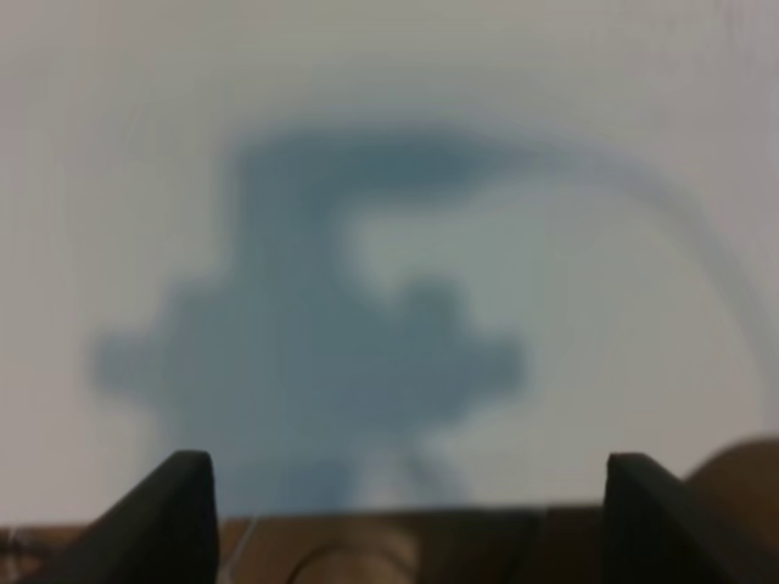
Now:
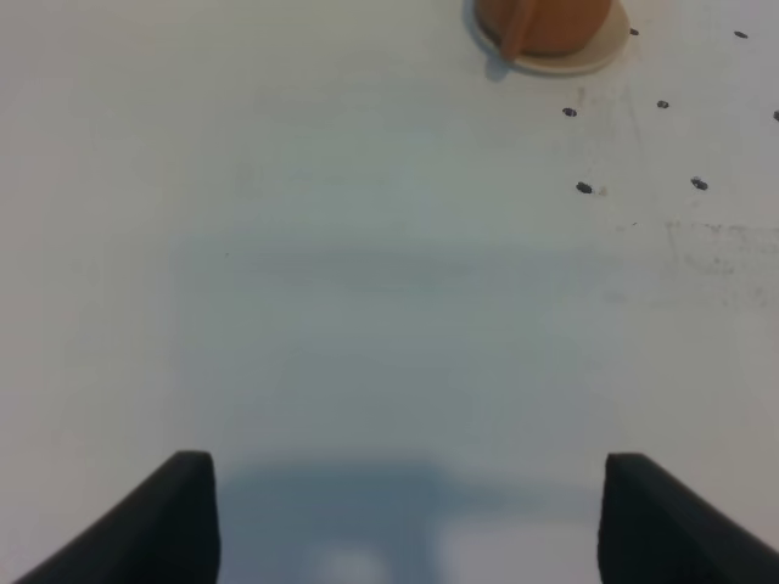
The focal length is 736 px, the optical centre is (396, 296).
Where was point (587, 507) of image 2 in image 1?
[613, 372]
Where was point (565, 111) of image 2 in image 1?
out of view
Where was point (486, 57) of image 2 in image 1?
out of view
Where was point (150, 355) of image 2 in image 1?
[156, 233]
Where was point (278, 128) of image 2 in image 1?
out of view
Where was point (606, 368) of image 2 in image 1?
[643, 219]
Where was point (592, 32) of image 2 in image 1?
out of view
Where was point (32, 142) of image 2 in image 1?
out of view
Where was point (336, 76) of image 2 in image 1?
out of view
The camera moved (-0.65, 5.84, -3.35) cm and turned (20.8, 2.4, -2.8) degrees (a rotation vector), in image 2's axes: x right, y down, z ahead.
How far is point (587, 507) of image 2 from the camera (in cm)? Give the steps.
Match in image 1: (613, 372)
Lens distortion: small
Corrected for the turn = (613, 372) rotated by (-20.8, -2.4, 2.8) degrees = (591, 675)
Disparity in y = 675 − 507 = 168 px
Pixels from centre = 675 − 296 = 379 px
Depth = (focal length × move down − pixels from centre × move ahead) / disparity = (736 × 5.84 − 379 × (-3.35)) / 168 = (4298.24 − (-1269.65)) / 168 = 5567.89 / 168 = 33.1 cm
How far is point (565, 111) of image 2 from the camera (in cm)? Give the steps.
Match in image 1: out of view, so can't triangulate
Depth ≈ 46.2 cm
